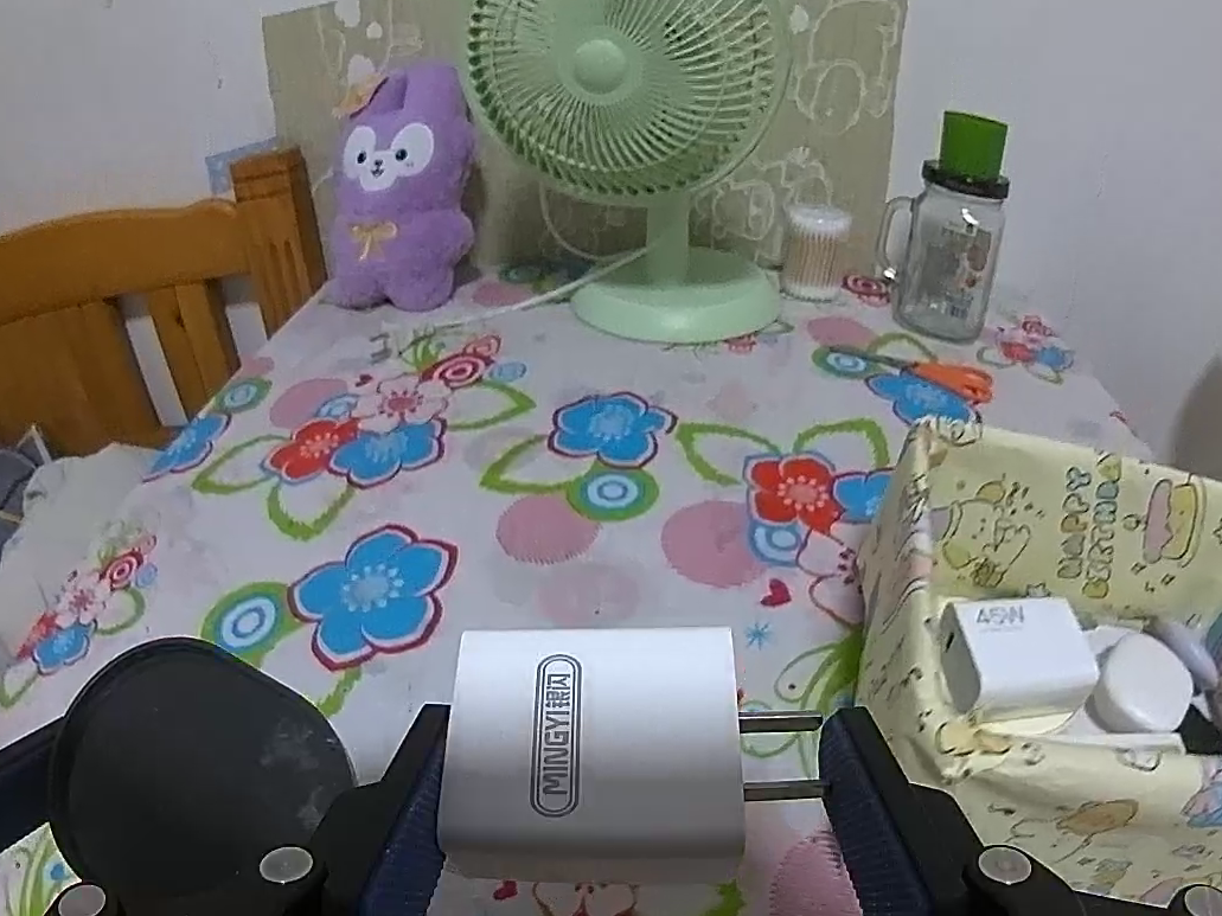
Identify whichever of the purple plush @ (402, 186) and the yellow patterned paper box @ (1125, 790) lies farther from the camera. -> The purple plush, it's more distant.
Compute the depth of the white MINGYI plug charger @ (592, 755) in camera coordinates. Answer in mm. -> Looks like 104 mm.
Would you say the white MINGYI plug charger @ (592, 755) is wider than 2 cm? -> Yes.
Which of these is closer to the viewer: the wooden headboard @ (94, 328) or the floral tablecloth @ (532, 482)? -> The floral tablecloth is in front.
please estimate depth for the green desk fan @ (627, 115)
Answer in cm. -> Its depth is about 39.5 cm.
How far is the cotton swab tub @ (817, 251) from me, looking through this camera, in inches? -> Estimated at 22.8 in.
